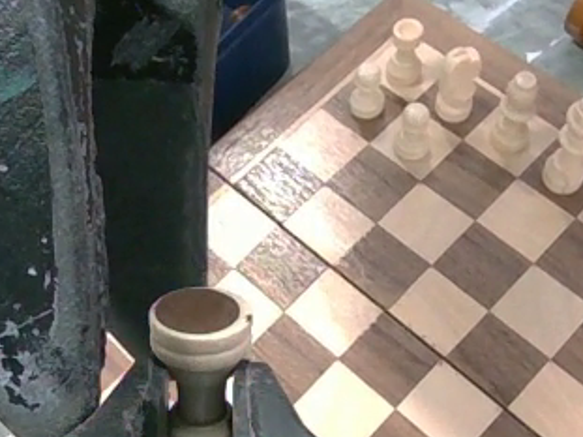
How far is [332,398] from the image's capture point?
0.33 meters

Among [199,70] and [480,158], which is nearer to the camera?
[199,70]

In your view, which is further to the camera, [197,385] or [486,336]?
[486,336]

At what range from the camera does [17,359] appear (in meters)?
0.11

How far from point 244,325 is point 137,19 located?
6.7 cm

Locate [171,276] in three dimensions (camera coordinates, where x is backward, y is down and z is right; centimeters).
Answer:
(-16.1, 1.2, -2.4)

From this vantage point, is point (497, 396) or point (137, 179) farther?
point (497, 396)

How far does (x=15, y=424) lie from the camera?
112 mm

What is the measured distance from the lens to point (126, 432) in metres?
0.10

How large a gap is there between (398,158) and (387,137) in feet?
0.04

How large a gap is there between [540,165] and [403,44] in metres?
0.08

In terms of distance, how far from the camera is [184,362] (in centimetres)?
12.9

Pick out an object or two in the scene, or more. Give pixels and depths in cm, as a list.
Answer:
- board (555, 310): 33.9 cm

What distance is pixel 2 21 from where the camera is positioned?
0.357 feet

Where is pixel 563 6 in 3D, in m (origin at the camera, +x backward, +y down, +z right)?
(-0.453, -0.112, 0.144)

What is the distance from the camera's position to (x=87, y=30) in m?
0.11

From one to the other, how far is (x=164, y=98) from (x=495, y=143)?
0.811ft

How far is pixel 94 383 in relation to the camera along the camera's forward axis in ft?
0.37
